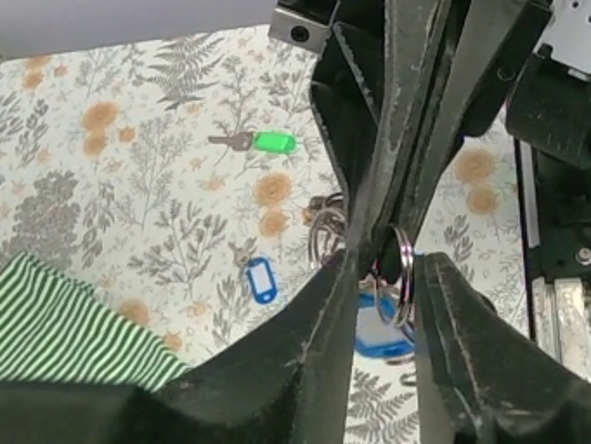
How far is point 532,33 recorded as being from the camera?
194mm

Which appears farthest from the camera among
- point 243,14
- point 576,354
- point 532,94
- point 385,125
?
point 243,14

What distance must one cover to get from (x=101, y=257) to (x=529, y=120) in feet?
1.47

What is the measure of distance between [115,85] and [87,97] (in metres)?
0.04

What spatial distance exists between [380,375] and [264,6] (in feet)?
1.70

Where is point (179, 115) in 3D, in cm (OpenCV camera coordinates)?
(-13.0, -12.2, 78.8)

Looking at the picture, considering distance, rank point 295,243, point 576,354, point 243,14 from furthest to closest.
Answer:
point 243,14, point 295,243, point 576,354

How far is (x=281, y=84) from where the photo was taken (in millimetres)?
764

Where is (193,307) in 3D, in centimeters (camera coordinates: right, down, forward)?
(-9.2, 7.8, 64.9)

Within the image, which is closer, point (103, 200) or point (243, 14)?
point (103, 200)

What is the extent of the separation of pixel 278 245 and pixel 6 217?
0.33m

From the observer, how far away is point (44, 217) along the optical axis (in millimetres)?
770

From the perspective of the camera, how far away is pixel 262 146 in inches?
28.46

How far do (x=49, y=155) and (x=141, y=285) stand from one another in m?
0.24

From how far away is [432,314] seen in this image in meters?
0.10

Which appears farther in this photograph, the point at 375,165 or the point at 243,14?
the point at 243,14

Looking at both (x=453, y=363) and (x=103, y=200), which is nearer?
(x=453, y=363)

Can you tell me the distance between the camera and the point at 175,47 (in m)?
0.85

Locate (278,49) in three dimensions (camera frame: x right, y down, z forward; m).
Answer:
(-0.020, -0.203, 0.794)

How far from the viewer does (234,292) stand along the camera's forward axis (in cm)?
64.3

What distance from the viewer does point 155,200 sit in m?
0.73

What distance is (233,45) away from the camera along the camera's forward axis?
82.3cm
